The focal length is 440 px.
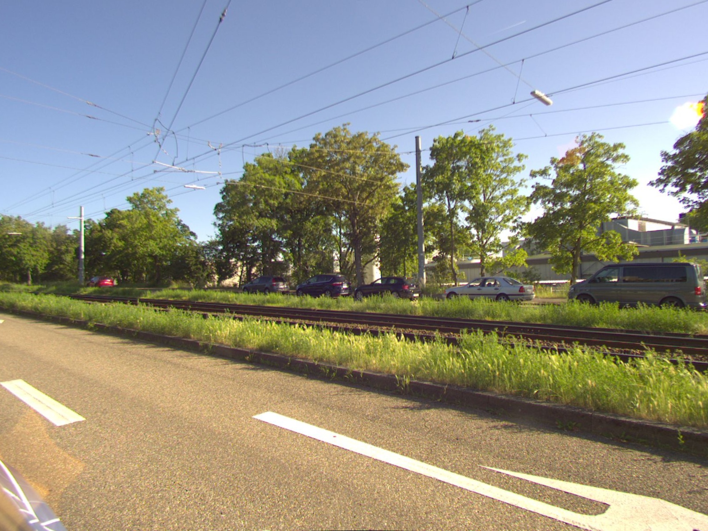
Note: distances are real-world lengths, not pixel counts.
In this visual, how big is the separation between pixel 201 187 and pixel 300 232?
38.0 ft

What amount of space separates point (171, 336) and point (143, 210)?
55.3 m

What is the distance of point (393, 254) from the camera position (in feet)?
133

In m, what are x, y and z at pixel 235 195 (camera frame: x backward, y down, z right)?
(-39.42, -6.07, -10.53)

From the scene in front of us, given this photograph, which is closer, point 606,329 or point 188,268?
point 606,329

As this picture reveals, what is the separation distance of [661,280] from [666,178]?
871 centimetres

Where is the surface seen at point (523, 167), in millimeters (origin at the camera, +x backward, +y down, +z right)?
(-32920, -7150, 12794)

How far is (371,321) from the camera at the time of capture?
1451cm

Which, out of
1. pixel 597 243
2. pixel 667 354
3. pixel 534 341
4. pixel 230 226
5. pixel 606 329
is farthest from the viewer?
pixel 230 226

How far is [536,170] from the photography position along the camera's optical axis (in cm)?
2837

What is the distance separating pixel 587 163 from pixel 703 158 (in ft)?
34.8

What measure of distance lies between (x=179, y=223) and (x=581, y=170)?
2058 inches

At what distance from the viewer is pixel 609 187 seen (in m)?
25.8

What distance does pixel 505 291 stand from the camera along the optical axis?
20.4 m

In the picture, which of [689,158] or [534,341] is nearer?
[534,341]

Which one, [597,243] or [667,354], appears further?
[597,243]

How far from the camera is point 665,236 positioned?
4397 centimetres

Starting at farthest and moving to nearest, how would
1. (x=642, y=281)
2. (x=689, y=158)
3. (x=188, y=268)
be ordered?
(x=188, y=268) > (x=689, y=158) > (x=642, y=281)

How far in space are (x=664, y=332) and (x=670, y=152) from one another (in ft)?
52.5

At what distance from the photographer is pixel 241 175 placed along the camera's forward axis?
1741 inches

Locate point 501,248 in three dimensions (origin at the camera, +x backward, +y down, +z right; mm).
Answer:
(-33753, -1278, 11349)

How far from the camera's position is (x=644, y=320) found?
10664 mm

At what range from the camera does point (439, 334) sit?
9521 mm
